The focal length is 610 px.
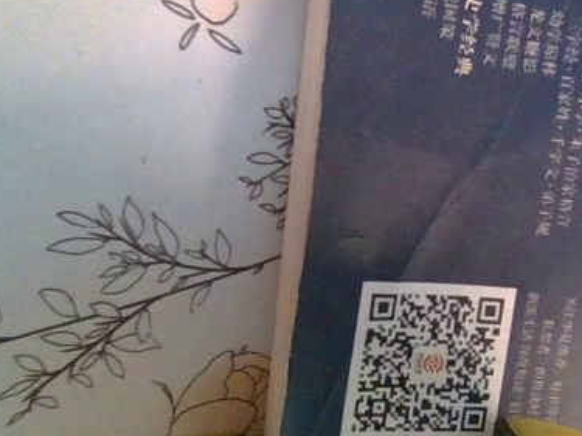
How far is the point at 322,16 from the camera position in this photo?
7.9 cm

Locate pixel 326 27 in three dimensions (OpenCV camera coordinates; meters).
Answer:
(0.005, -0.024, 0.077)

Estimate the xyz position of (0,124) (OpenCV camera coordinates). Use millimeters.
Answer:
(-33, -11, 74)

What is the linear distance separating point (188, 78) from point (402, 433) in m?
0.057

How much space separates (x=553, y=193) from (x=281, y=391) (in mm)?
48

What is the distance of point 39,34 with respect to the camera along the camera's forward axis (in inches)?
2.90

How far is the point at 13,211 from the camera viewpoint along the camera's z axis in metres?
0.076

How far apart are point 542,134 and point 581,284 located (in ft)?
0.077

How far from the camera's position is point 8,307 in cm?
7.7

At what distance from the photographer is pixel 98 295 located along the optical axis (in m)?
0.081

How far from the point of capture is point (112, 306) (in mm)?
82

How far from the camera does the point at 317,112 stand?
78 millimetres

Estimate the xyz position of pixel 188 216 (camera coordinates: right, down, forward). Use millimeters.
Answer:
(-14, 0, 84)

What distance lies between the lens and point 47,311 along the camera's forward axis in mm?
79

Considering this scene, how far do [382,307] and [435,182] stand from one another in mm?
18

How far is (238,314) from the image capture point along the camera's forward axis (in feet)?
0.292

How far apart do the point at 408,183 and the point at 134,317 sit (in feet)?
0.134
